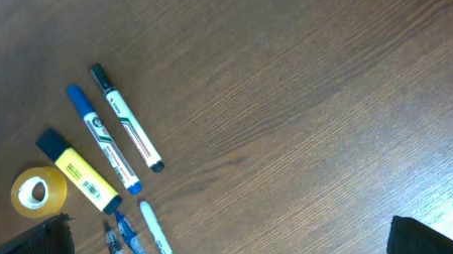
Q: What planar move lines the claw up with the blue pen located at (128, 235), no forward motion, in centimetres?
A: left by 11.4 cm / down by 19.3 cm
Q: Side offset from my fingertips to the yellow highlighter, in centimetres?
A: left by 15.3 cm
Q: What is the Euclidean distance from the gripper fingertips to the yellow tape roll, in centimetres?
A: 33.3 cm
